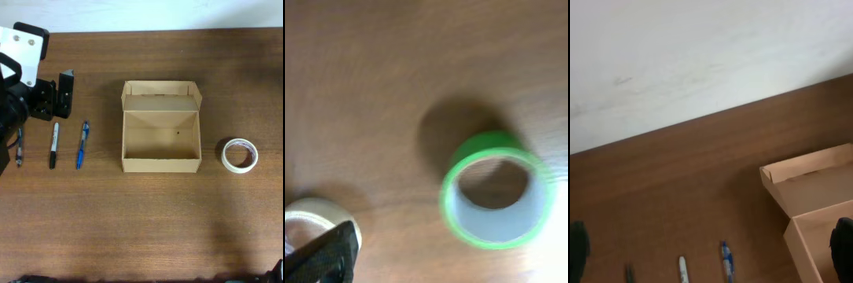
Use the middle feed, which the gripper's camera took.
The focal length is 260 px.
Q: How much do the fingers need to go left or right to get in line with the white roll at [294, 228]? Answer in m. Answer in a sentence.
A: The left/right gap between the gripper fingers and the white roll at [294, 228] measures 0.186m to the left.
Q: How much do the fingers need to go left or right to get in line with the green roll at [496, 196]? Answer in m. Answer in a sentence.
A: The left/right gap between the gripper fingers and the green roll at [496, 196] measures 0.031m to the right.
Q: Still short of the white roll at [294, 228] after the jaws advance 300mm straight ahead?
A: No.
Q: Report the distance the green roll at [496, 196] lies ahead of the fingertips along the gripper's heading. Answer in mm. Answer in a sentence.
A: Ignoring sideways offset, the green roll at [496, 196] is ahead of the fingertips along the gripper's axis by 141mm.
